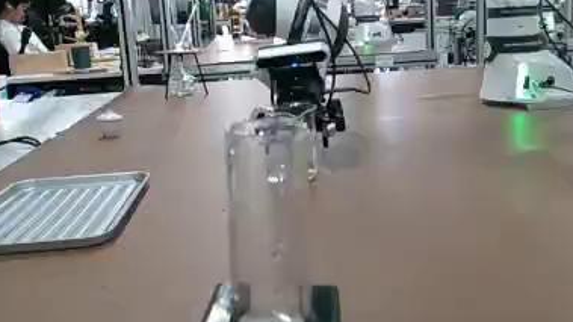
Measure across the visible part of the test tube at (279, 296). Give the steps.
True span ≈ 1.6 cm
Endpoints: (238, 296), (305, 296)
Span in pixels = 305 − 238 = 67 px
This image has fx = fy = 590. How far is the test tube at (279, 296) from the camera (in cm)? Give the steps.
Depth = focal length × true span ÷ span in pixels = 590 × 1.6 ÷ 67 = 14.1 cm
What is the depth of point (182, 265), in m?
0.565
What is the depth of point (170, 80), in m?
1.671
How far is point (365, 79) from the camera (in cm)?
176.3
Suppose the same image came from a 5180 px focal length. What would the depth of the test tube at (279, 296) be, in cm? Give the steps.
Depth = focal length × true span ÷ span in pixels = 5180 × 1.6 ÷ 67 = 123.7 cm
